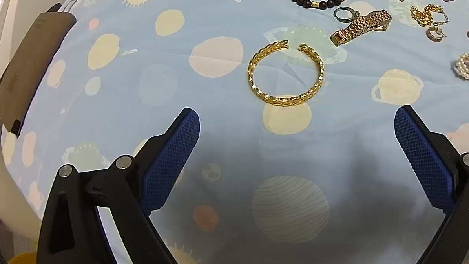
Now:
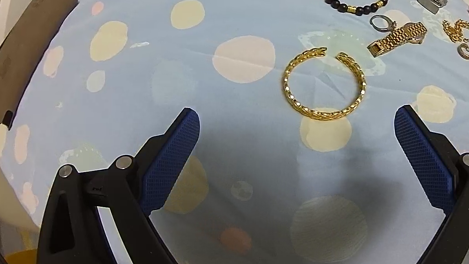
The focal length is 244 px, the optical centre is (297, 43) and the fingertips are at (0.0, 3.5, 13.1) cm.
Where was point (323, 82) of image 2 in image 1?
[285, 72]
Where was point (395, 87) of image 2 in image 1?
[356, 72]
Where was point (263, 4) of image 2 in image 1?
[235, 7]
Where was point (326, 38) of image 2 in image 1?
[290, 32]
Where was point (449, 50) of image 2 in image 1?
[417, 34]
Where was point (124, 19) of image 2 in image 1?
[116, 31]
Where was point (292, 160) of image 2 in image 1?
[255, 143]
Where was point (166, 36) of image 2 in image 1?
[152, 43]
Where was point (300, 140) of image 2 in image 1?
[262, 124]
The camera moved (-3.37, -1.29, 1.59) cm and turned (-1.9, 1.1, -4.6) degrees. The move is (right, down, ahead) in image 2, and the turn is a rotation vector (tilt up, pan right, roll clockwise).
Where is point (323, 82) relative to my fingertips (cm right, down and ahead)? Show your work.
Match in image 1: (285, 72)
Lens distortion: small
Without the rotation = (285, 72) rotated by (1.9, -1.1, 4.6) degrees = (278, 63)
Parallax in x = 278 - 323 = -45 px
Pixels from centre = 278 - 297 = -19 px
Depth = (focal length * move right - pixels from centre * move ahead) / parallax = (244 * (-3.37) - (-19) * 1.59) / (-45) = (-822.28 - (-30.21)) / (-45) = -792.07 / (-45) = 17.6 cm
Right of the camera = (x - centre x) * depth / focal length = (323 - 297) * 17.6 / 244 = 1.9 cm
Down from the camera = (y - centre y) * depth / focal length = (82 - 43) * 17.6 / 244 = 2.8 cm
Offset = (right, down, depth) - fingertips = (1.9, 2.8, 17.6) - (0.0, 3.5, 13.1) = (1.9, -0.7, 4.5) cm
Between the fingers? no
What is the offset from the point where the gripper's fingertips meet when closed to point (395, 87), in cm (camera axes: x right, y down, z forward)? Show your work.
Match in image 1: (356, 72)
Lens distortion: too large to triangulate
Depth by eye: about 17.4 cm
Right of the camera: about 7.5 cm
Down from the camera: about 3.4 cm
Offset = (right, down, depth) - fingertips = (7.5, 3.4, 17.4) - (0.0, 3.5, 13.1) = (7.5, -0.1, 4.3) cm
Between the fingers? no
